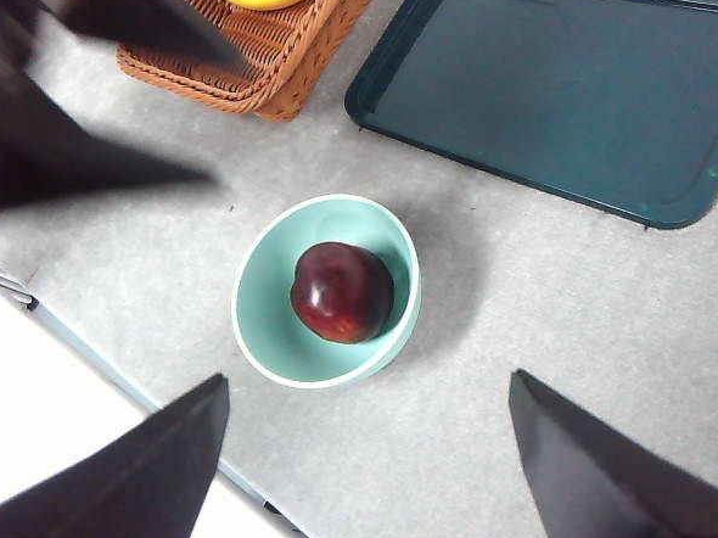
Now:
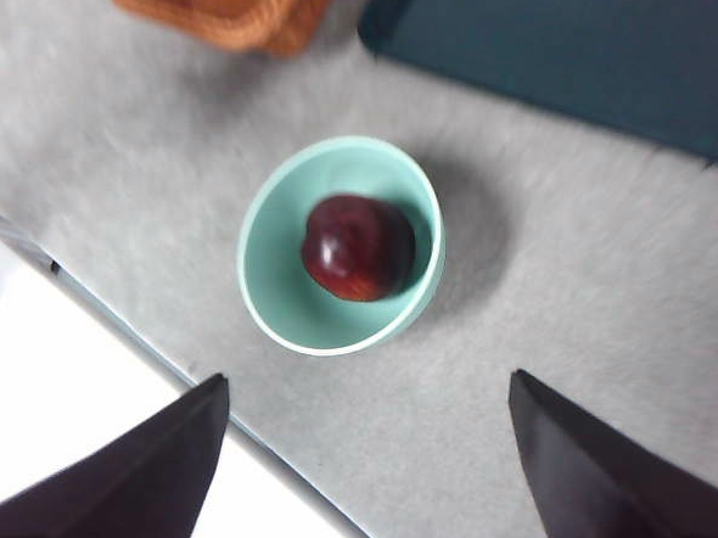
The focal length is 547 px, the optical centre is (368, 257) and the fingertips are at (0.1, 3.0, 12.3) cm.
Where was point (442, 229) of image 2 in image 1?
[419, 275]
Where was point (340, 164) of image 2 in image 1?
[327, 217]
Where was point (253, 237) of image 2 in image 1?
[245, 282]
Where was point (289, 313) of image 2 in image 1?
[276, 351]
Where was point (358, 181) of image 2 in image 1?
[344, 232]
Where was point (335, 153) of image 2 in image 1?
[323, 208]
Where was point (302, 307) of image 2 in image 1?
[289, 346]
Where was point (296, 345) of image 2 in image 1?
[282, 378]
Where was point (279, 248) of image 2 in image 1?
[269, 292]
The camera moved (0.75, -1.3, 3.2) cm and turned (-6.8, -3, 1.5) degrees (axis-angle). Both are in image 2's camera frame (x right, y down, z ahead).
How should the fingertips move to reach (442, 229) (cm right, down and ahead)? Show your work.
Same point in image 1: (419, 275)
Lens distortion: small
Corrected for the turn = (419, 275) rotated by (6.8, 3, -1.5) degrees = (448, 208)
Disparity in y = 208 - 229 = -21 px
Pixels from centre = 208 - 257 = -49 px
Depth = (focal length · move down - pixels from centre · move ahead) / disparity = (547 · (-1.3) - (-49) · 3.2) / (-21) = (-711.1 - (-156.8)) / (-21) = -554.3 / (-21) = 26.4 cm
Right of the camera = (x - centre x) · depth / focal length = (442 - 368) · 26.4 / 547 = 3.6 cm
Down from the camera = (y - centre y) · depth / focal length = (229 - 257) · 26.4 / 547 = -1.4 cm
Offset = (right, down, depth) - fingertips = (3.6, -1.4, 26.4) - (0.1, 3.0, 12.3) = (3.5, -4.4, 14.1) cm
Between the fingers? no
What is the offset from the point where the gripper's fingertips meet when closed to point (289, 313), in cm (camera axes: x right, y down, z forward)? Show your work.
Same point in image 1: (276, 351)
Lens distortion: small
Corrected for the turn = (276, 351) rotated by (6.8, 3, -1.5) degrees = (308, 287)
Disparity in y = 287 - 313 = -26 px
Pixels from centre = 287 - 257 = 30 px
Depth = (focal length · move down - pixels from centre · move ahead) / disparity = (547 · (-1.3) - 30 · 3.2) / (-26) = (-711.1 - 96) / (-26) = -807.1 / (-26) = 31.0 cm
Right of the camera = (x - centre x) · depth / focal length = (289 - 368) · 31.0 / 547 = -4.5 cm
Down from the camera = (y - centre y) · depth / focal length = (313 - 257) · 31.0 / 547 = 3.2 cm
Offset = (right, down, depth) - fingertips = (-4.5, 3.2, 31.0) - (0.1, 3.0, 12.3) = (-4.6, 0.2, 18.7) cm
Between the fingers? no
